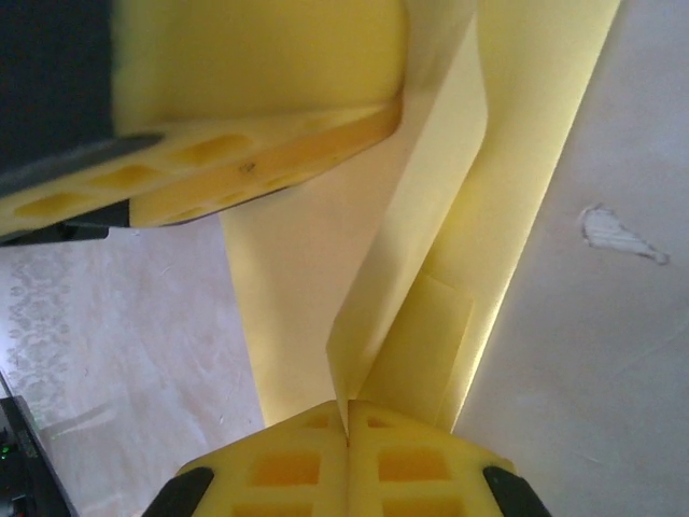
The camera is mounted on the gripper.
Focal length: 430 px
Between the paper at pixel (415, 226) and point (271, 334), the greater distance from the camera belongs to point (271, 334).
From point (214, 211) to point (340, 66) it is 2.6 inches.
Looking at point (472, 407) and point (327, 191), what sits nearer the lens is point (472, 407).
Between point (392, 470) and point (183, 72), the one that lies farther from the camera is point (392, 470).
The Euclidean distance from the paper at pixel (415, 226) to point (183, 72) measures 2.1 inches.
The distance from the camera to point (340, 66) is 2.0 inches.
The depth at point (214, 211) is 4.3 inches.
